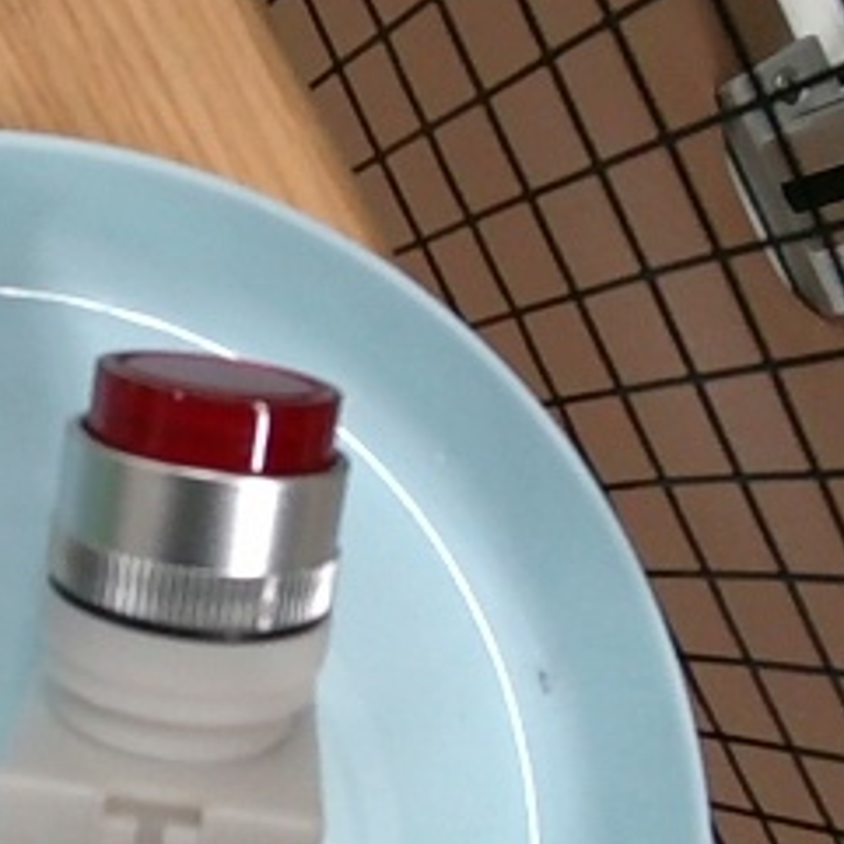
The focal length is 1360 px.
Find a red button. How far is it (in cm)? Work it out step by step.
Location: (173, 407)
Edges: (95, 393), (334, 433)
Span in pixels = √((334 - 95)² + (433 - 393)²) = 242 px
Actual span ≈ 2.1 cm
Distance = focal length · actual span / span in pixels = 1360 · 2.1 / 242 = 11.8 cm
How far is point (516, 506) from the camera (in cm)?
17.7
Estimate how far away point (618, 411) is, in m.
0.391
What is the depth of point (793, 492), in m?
0.416
